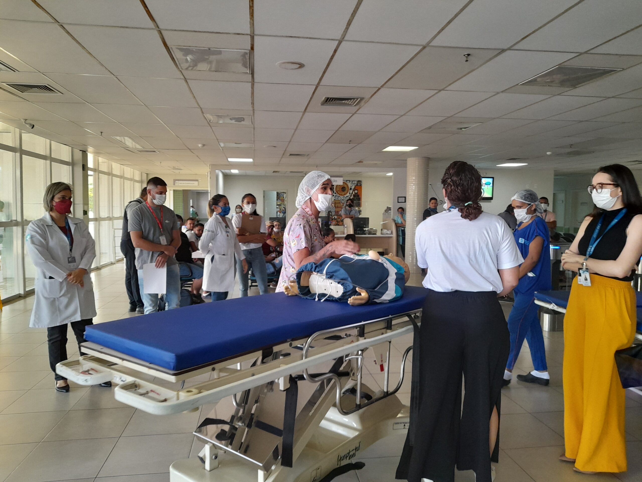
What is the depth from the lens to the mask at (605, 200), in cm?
255.0
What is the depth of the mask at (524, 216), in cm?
361.0
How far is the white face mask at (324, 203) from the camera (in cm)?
287.0
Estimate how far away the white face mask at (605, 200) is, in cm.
255.0
